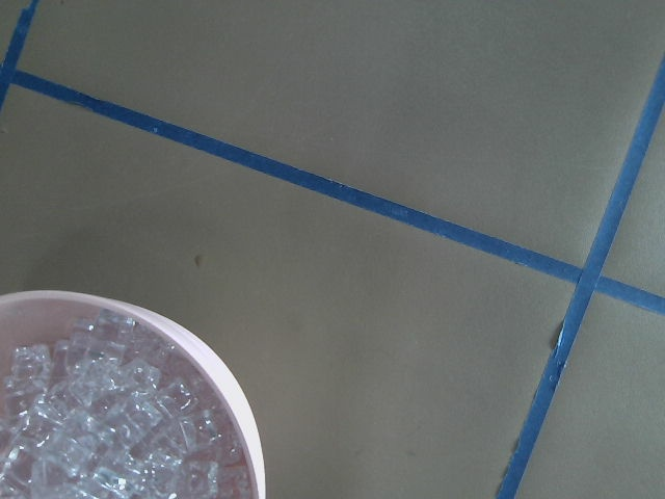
<question>How far away from the viewer does point x=104, y=210 sit? (Unit: millimetres) Number only.</question>
<answer>319</answer>
<question>What is the distance between the camera and point x=29, y=480? (Unit: millimetres) Number only.</question>
<answer>267</answer>
<question>Between point x=103, y=410 and point x=498, y=425, what's the distance? (Unit: millimetres) Number only.</question>
<answer>233</answer>
<question>Point x=104, y=210 to point x=148, y=456, how far? (Unit: millimetres) Number only.</question>
<answer>158</answer>
<question>Report the point-to-point distance between point x=497, y=427 and point x=29, y=480. (Unit: millimetres) Number only.</question>
<answer>273</answer>
<question>How far away does point x=148, y=456 sit from the point where this was shot? (Unit: millimetres) Number only.</question>
<answer>264</answer>
<question>Which sits closer to the camera, point x=188, y=66 or point x=103, y=410, in this frame?</question>
<answer>point x=103, y=410</answer>
<question>the depth at point x=497, y=427? (Unit: millimetres) Number only.</question>
<answer>296</answer>
